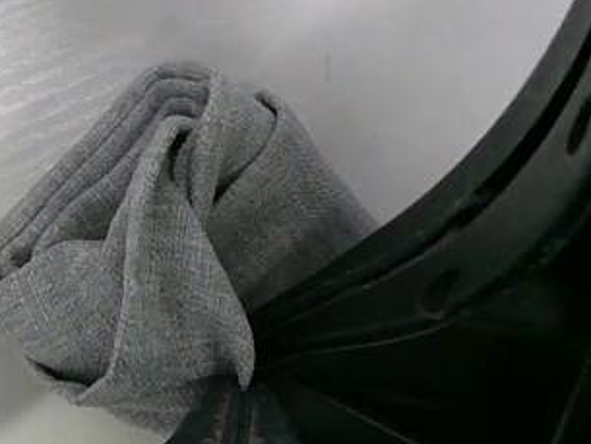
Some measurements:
Distance from camera: which is greater, the point at (497, 177) or the point at (229, 353)?
Options: the point at (229, 353) | the point at (497, 177)
the point at (229, 353)

Tell me the distance from the camera to the point at (82, 146).
Options: 21 inches | 11 inches | 6 inches | 3 inches
6 inches

How far away does the point at (417, 225) sit from the point where this was shot?
Options: 9 inches | 5 inches
5 inches

